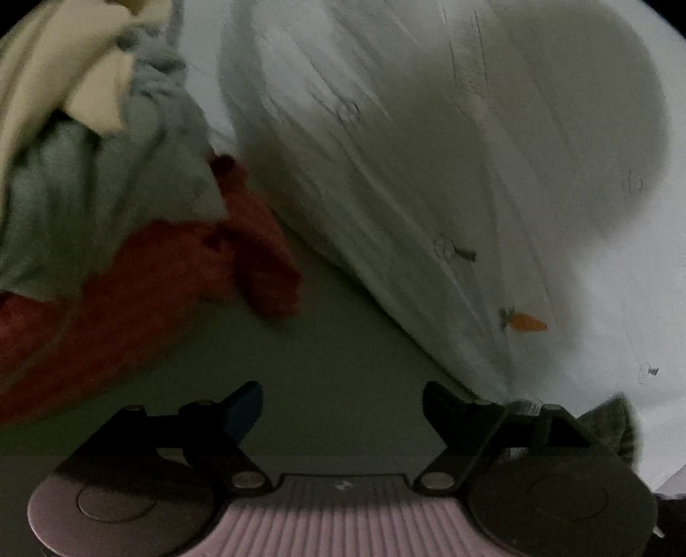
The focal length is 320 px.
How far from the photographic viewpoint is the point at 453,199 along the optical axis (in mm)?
359

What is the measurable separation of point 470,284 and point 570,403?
0.972ft

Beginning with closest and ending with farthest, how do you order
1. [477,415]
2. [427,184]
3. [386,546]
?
1. [386,546]
2. [477,415]
3. [427,184]

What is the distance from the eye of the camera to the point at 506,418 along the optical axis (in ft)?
0.284

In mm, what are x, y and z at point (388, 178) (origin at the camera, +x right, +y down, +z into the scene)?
(54, -157, 374)

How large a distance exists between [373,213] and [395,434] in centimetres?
28.1

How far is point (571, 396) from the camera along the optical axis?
1.388 feet

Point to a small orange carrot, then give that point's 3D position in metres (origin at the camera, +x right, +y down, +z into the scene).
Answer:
(530, 322), at (0.260, 0.026, 0.397)

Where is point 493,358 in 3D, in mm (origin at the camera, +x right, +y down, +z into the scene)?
(220, 80, 434)

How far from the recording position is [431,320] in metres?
0.448

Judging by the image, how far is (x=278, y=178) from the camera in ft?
1.343

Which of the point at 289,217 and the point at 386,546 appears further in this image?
the point at 289,217

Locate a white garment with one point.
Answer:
(429,150)

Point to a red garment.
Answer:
(172, 274)

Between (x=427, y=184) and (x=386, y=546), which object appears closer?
(x=386, y=546)

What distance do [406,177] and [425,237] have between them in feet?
0.266

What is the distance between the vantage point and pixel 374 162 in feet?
1.209

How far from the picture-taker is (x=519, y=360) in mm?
424

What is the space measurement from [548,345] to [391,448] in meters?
0.276

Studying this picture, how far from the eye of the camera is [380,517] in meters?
0.047
